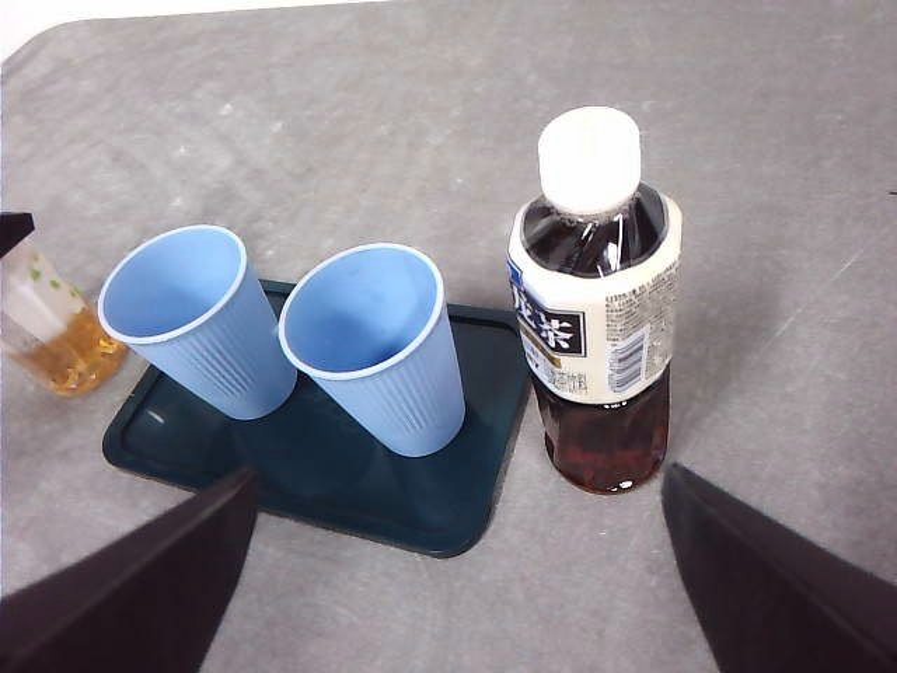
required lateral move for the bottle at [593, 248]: right
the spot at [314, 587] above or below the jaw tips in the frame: below
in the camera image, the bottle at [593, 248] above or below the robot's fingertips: above
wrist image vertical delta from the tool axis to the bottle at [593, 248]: up: 24 mm
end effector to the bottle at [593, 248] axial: 97 mm
